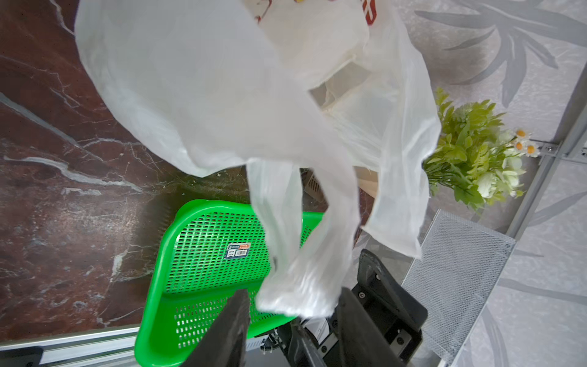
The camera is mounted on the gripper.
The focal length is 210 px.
The depth at the surface at [57, 204] is 25.7 cm.
Along the camera's viewing axis, the basket at [206, 241] is 39.4 cm out.
The camera sees the surface at [369, 324] at a depth of 7.0 cm.
The estimated depth of the surface at [532, 145] from the camera is 30.4 cm.
